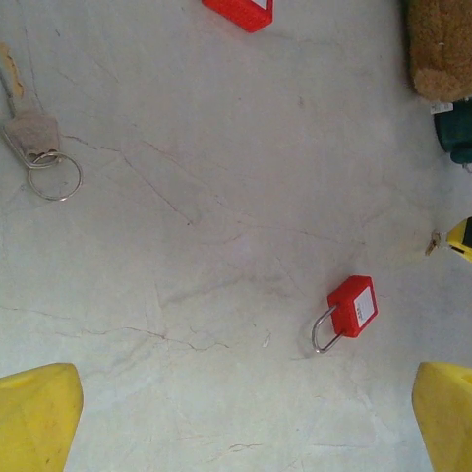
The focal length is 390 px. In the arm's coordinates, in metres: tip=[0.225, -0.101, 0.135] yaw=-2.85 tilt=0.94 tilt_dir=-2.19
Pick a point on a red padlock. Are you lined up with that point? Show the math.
Red padlock: pixel (352, 304)
Spot straight below the gripper: (52, 327)
Error right in the image ≈ 0.231 m
Error up in the image ≈ -0.007 m (measured parallel to the ground, though from here the point appears above the landing spot)
Image right, in the arm's axes = (cos(yaw), sin(yaw)) = (cos(-2.85), sin(-2.85)) = (-0.958, -0.287)
Image up, in the arm's axes = (-sin(yaw), cos(yaw)) = (0.287, -0.958)
Move = error right * image right + error up * image up = 0.231 * (-0.958, -0.287) + (-0.007) * (0.287, -0.958) = (-0.223, -0.060) m
Target = tip + move = (0.225, -0.101) + (-0.223, -0.060) = (0.002, -0.161) m
Length of the move = sqrt((-0.223)^2 + (-0.060)^2) = 0.231 m
Lined up (within 0.02 m)? 0.231 >= 0.02, so no
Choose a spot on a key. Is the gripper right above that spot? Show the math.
Key: pixel (30, 133)
Spot straight below the gripper: (52, 327)
Error right in the image ≈ -0.013 m
Error up in the image ≈ 0.085 m
Image right, in the arm's axes = (cos(yaw), sin(yaw)) = (cos(-2.85), sin(-2.85)) = (-0.958, -0.287)
Image up, in the arm's axes = (-sin(yaw), cos(yaw)) = (0.287, -0.958)
Move = error right * image right + error up * image up = -0.013 * (-0.958, -0.287) + 0.085 * (0.287, -0.958) = (0.037, -0.078) m
Target = tip + move = (0.225, -0.101) + (0.037, -0.078) = (0.262, -0.179) m
Length of the move = sqrt(0.037^2 + (-0.078)^2) = 0.086 m
Lined up (within 0.02 m)? 0.086 >= 0.02, so no
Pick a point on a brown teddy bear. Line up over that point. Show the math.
Brown teddy bear: pixel (468, 43)
Spot straight below the gripper: (52, 327)
Error right in the image ≈ 0.367 m
Error up in the image ≈ 0.251 m
Image right, in the arm's axes = (cos(yaw), sin(yaw)) = (cos(-2.85), sin(-2.85)) = (-0.958, -0.287)
Image up, in the arm's axes = (-sin(yaw), cos(yaw)) = (0.287, -0.958)
Move = error right * image right + error up * image up = 0.367 * (-0.958, -0.287) + 0.251 * (0.287, -0.958) = (-0.280, -0.346) m
Target = tip + move = (0.225, -0.101) + (-0.280, -0.346) = (-0.055, -0.447) m
Length of the move = sqrt((-0.280)^2 + (-0.346)^2) = 0.445 m
Lined up to begin with (within 0.02 m)? 0.445 >= 0.02, so no
